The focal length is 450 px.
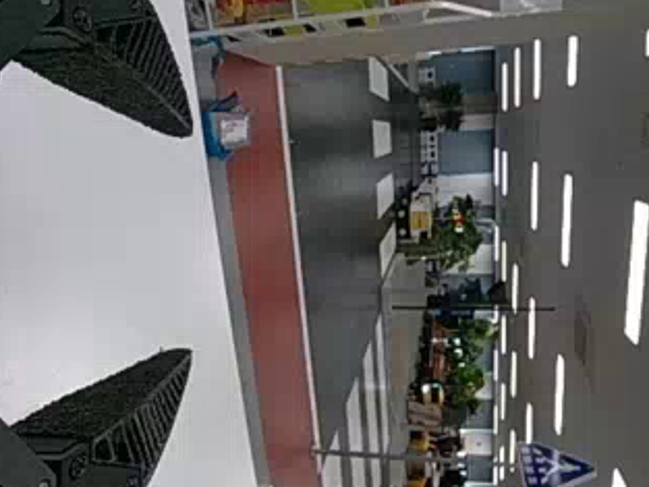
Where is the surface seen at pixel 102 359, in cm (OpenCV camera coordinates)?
(-18.0, 9.5, 38.3)

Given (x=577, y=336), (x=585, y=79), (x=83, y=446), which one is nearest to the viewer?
(x=83, y=446)

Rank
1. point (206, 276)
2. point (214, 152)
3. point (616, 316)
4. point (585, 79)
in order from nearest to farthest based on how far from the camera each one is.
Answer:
1. point (206, 276)
2. point (214, 152)
3. point (616, 316)
4. point (585, 79)

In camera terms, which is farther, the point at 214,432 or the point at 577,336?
the point at 577,336

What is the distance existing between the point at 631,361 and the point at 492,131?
838.5 cm

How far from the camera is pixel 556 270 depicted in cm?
667.4

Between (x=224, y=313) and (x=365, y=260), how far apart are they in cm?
524.5

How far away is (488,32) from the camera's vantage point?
2164mm

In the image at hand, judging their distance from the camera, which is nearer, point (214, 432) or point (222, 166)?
point (214, 432)

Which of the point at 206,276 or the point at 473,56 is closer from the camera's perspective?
the point at 206,276

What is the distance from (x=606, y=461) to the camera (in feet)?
15.37

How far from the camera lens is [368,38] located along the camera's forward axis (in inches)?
87.76

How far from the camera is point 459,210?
33.553 ft

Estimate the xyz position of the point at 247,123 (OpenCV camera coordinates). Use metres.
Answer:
(-0.362, -0.578, 2.196)

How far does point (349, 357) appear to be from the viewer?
4755 millimetres

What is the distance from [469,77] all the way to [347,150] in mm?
7788

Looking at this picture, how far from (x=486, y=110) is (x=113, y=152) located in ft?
39.43

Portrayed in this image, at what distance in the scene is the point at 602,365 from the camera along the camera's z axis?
15.586ft

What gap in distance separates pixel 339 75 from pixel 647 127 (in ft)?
9.52

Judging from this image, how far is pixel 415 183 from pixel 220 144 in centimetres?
953.2

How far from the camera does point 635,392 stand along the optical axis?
3855 millimetres

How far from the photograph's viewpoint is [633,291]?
3738mm

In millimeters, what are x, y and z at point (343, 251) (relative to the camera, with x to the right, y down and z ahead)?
(203, 85, 4625)
